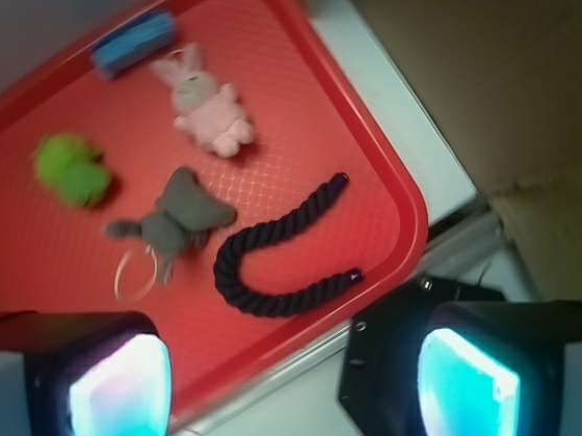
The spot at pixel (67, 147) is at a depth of 23.6 cm.
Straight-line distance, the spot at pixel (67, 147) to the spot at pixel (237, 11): 16.5 cm.
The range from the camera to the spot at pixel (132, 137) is 25.7 cm.
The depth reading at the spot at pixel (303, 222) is 25.4 cm.
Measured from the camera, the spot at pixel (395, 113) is 27.2 cm away.
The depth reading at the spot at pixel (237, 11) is 26.0 cm.
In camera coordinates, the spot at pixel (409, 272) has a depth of 25.9 cm.
